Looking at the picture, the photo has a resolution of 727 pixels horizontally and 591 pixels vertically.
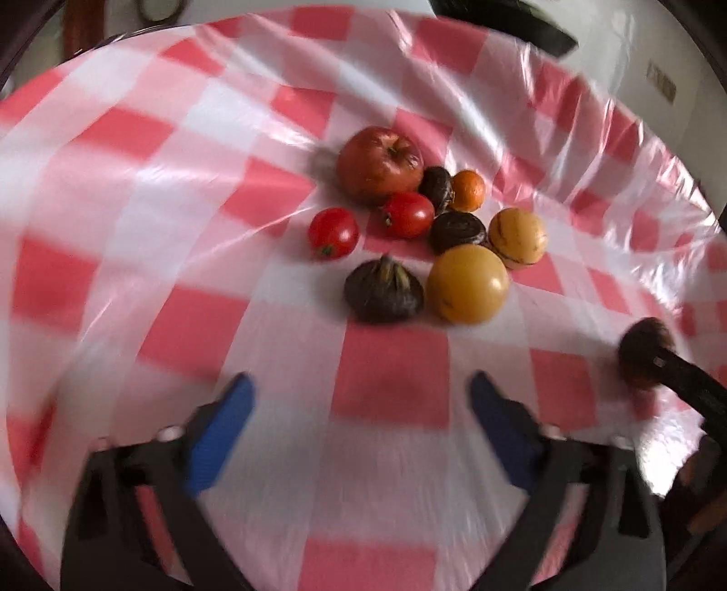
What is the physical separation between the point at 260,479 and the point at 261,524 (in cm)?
2.1

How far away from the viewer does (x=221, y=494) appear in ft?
0.28

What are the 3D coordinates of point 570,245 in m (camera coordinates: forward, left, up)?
(0.236, -0.224, 0.058)

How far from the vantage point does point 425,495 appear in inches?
3.86

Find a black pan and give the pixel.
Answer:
(523, 27)

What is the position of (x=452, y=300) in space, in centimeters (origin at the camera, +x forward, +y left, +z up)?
(13.8, -4.6, -0.1)

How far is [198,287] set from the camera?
0.15 metres

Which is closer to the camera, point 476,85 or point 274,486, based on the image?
point 274,486

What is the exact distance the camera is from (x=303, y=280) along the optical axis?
164mm

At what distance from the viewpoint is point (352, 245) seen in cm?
16.7

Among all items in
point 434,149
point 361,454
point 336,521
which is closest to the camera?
point 336,521

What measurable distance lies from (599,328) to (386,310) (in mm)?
190

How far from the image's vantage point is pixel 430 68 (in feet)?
0.57

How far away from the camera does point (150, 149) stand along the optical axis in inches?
4.15

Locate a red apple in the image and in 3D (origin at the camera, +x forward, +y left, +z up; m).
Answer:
(380, 164), at (0.175, -0.012, 0.092)

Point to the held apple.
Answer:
(643, 350)

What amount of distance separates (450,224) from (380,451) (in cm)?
14.9

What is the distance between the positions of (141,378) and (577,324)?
0.29m

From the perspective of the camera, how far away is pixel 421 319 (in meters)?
0.16

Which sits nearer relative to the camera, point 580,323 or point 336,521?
point 336,521
